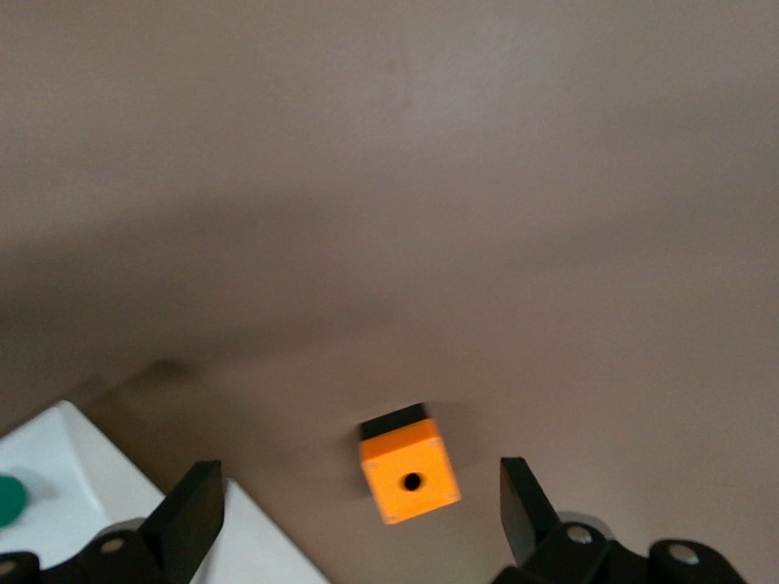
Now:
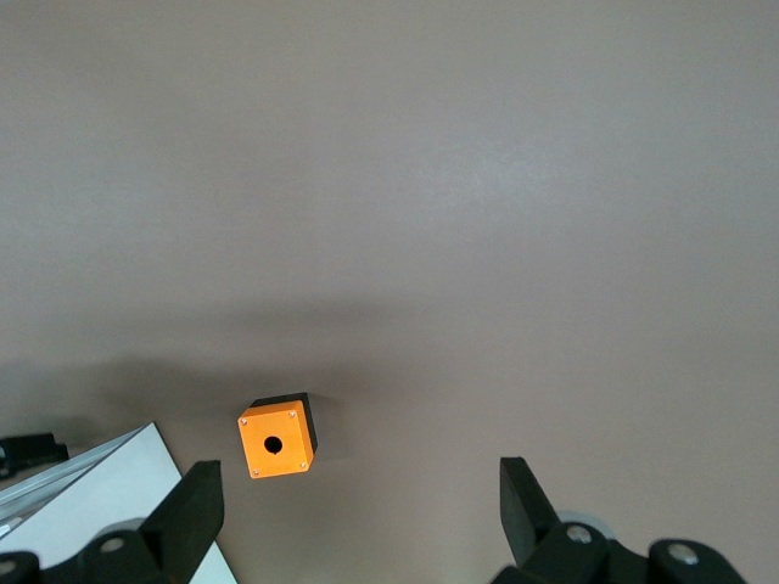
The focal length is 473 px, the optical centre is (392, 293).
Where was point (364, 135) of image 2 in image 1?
[473, 48]
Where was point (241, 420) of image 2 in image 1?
[369, 462]
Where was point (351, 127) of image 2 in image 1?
[453, 37]
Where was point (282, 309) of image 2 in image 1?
[383, 307]
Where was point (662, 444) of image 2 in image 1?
out of view
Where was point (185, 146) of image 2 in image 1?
[207, 96]
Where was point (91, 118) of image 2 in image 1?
[39, 66]
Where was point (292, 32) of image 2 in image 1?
out of view
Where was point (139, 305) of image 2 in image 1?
[181, 338]
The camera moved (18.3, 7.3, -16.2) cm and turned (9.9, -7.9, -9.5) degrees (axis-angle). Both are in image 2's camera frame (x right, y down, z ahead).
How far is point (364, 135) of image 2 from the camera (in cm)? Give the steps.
Match in image 1: (473, 48)
Lens distortion: small
Corrected for the turn = (473, 48) rotated by (-9.9, 7.9, 9.5) degrees = (566, 158)
Parallax in x = 566 - 364 = 202 px
Pixels from centre = 566 - 392 = 174 px
Depth = (focal length · move right - pixels from centre · move ahead) / parallax = (473 · 18.3 - 174 · (-16.2)) / 202 = (8655.9 - (-2818.8)) / 202 = 11474.7 / 202 = 56.8 cm
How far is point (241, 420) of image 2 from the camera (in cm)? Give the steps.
Match in image 1: (369, 462)
Lens distortion: small
Corrected for the turn = (369, 462) rotated by (-9.9, 7.9, 9.5) degrees = (398, 559)
Parallax in x = 398 - 241 = 157 px
Pixels from centre = 398 - 392 = 6 px
Depth = (focal length · move right - pixels from centre · move ahead) / parallax = (473 · 18.3 - 6 · (-16.2)) / 157 = (8655.9 - (-97.2)) / 157 = 8753.1 / 157 = 55.8 cm
